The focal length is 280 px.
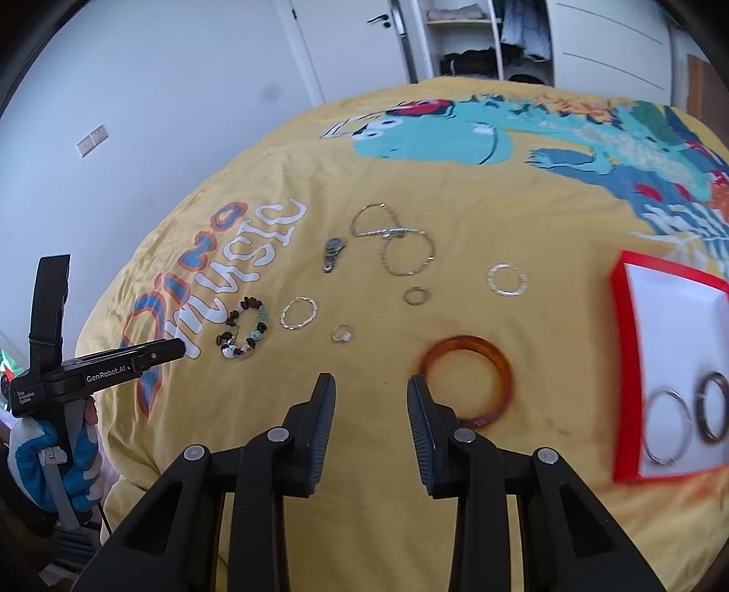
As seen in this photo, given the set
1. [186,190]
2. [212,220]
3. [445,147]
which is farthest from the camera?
[186,190]

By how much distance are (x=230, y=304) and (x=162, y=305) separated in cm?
15.4

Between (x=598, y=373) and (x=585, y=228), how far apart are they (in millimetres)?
183

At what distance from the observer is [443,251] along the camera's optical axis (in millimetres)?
285

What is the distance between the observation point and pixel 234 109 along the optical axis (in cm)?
131.5

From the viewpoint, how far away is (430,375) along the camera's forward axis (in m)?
0.211

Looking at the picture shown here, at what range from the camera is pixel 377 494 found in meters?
0.164

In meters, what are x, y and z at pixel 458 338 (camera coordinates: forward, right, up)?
(0.218, 0.070, -0.023)

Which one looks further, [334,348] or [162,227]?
[162,227]

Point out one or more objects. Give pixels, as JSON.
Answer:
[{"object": "silver chain", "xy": [401, 237]}, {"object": "twisted hoop", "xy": [299, 312]}, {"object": "amber bangle", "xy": [499, 364]}, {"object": "silver ring", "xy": [668, 426]}, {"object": "red box", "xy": [620, 319]}, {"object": "dark ring", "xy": [713, 408]}]

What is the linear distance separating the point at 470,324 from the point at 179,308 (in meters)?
0.358

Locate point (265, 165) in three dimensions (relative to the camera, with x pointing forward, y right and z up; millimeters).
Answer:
(579, -254, 348)

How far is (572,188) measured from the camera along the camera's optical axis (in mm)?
295

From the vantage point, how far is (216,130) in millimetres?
1268

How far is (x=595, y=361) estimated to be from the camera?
176 mm

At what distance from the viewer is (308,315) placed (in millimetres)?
274

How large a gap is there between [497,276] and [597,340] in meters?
0.116

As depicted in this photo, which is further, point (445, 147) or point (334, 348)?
point (445, 147)
